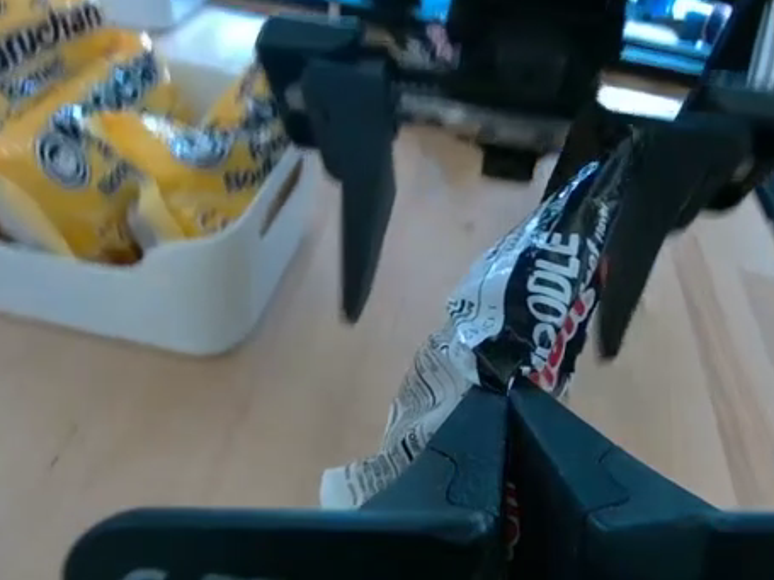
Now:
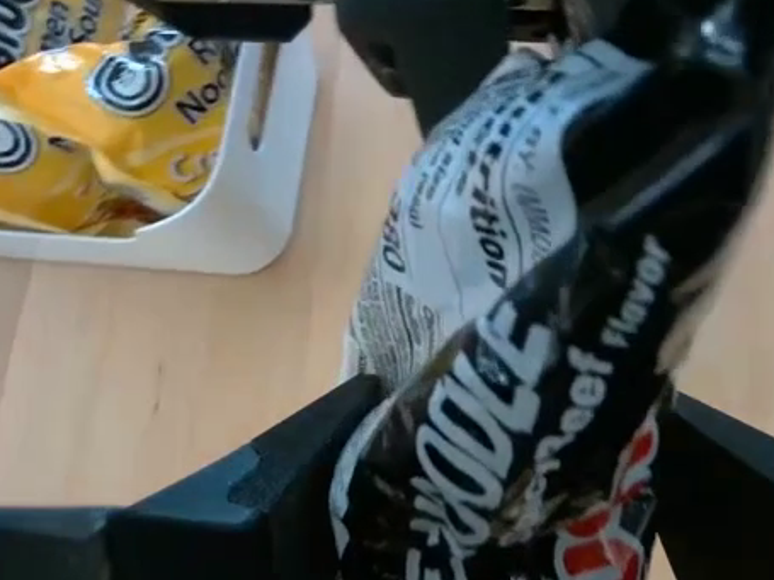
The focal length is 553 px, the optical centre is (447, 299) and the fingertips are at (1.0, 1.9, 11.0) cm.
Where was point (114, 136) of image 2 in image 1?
[170, 177]
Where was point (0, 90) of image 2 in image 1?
[105, 122]
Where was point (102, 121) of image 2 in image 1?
[168, 164]
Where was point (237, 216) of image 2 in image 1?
[228, 281]
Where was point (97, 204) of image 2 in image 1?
[103, 249]
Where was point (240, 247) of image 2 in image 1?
[213, 316]
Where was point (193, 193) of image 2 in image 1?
[210, 235]
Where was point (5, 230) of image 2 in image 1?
[9, 244]
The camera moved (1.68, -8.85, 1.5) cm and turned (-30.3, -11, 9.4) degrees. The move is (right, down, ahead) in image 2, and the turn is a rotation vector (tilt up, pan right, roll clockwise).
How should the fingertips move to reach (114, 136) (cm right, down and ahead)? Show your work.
In image 1: (170, 177)
Lens distortion: small
With the camera's turn undone = (170, 177) rotated by (30.3, 11, -9.4) degrees = (193, -123)
Disparity in y = -123 − 136 = -259 px
Pixels from centre = -123 − 299 = -422 px
Depth = (focal length × move down − pixels from centre × move ahead) ÷ disparity = (553 × (-8.85) − (-422) × 1.5) ÷ (-259) = (-4894.05 − (-633)) ÷ (-259) = -4261.05 ÷ (-259) = 16.5 cm
Right of the camera = (x − centre x) × depth ÷ focal length = (114 − 447) × 16.5 ÷ 553 = -9.9 cm
Down from the camera = (y − centre y) × depth ÷ focal length = (136 − 299) × 16.5 ÷ 553 = -4.9 cm
From the fingertips = (right, down, depth) − fingertips = (-9.9, -4.9, 16.5) − (1.0, 1.9, 11.0) = (-10.9, -6.8, 5.5) cm
Would closing now pinch that exact spot? no
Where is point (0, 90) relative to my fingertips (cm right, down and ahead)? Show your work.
In image 1: (105, 122)
Lens distortion: small
With the camera's turn undone = (105, 122) rotated by (30.3, 11, -9.4) degrees = (97, -182)
Disparity in y = -182 − 90 = -272 px
Pixels from centre = -182 − 299 = -481 px
Depth = (focal length × move down − pixels from centre × move ahead) ÷ disparity = (553 × (-8.85) − (-481) × 1.5) ÷ (-272) = (-4894.05 − (-721.5)) ÷ (-272) = -4172.55 ÷ (-272) = 15.3 cm
Right of the camera ≈ -12.5 cm
Down from the camera ≈ -5.9 cm
From the fingertips = (right, down, depth) − fingertips = (-12.5, -5.9, 15.3) − (1.0, 1.9, 11.0) = (-13.5, -7.8, 4.3) cm
Would closing now pinch that exact spot? no
